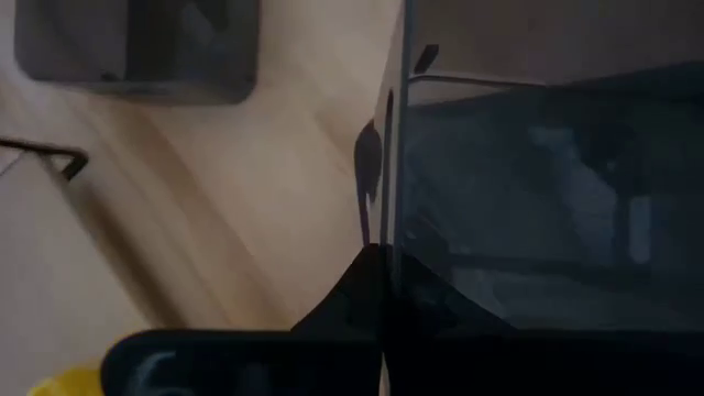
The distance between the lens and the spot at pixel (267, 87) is 11.2 inches.
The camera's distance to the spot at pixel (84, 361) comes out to 10.7 inches.
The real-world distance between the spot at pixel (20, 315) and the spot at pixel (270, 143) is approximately 9.4 inches.
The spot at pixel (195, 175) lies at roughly 11.7 inches from the camera.
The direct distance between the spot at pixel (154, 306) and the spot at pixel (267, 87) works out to 8.3 inches.
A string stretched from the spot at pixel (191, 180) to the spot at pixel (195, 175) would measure 0.2 inches.
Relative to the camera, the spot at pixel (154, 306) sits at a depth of 12.0 inches.
